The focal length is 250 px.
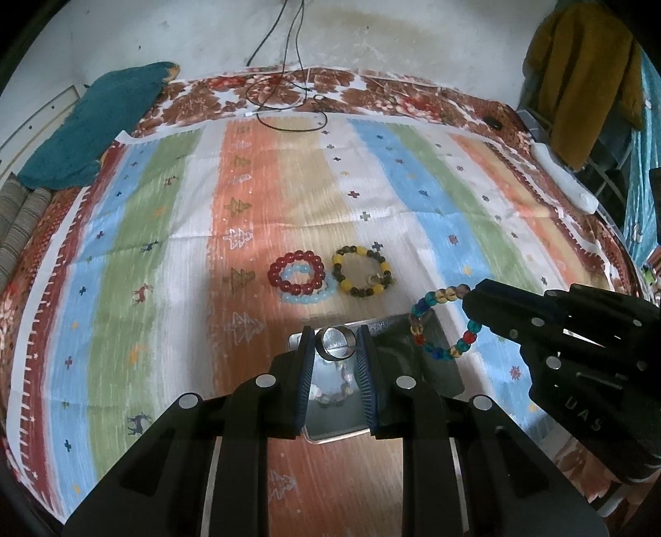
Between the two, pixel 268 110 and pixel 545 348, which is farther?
pixel 268 110

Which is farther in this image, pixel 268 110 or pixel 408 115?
pixel 408 115

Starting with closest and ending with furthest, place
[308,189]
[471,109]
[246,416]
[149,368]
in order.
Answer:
[246,416] → [149,368] → [308,189] → [471,109]

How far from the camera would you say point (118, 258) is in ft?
0.900

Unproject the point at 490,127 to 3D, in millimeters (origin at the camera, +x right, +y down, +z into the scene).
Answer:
(648, -604, 784)

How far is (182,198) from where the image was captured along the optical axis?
1.164 ft

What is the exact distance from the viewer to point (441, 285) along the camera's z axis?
0.324 meters

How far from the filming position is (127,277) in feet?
0.858

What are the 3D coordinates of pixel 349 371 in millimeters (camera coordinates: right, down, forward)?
(15, 100, 245)

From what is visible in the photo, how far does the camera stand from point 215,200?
1.169 ft

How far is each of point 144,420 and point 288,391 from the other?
0.762ft

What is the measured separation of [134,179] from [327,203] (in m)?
0.408

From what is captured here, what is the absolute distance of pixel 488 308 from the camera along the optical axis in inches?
4.50

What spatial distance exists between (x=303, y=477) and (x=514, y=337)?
0.682 feet

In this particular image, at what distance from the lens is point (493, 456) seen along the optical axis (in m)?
0.042

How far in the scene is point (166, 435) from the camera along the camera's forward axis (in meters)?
0.048

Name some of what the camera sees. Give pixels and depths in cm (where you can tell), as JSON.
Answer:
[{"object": "multicoloured bead bracelet", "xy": [440, 320]}, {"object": "metal tray", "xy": [444, 364]}, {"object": "cloth", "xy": [174, 231], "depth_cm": 31.2}, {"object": "silver ring", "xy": [336, 341]}]

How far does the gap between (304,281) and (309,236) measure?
0.073 metres
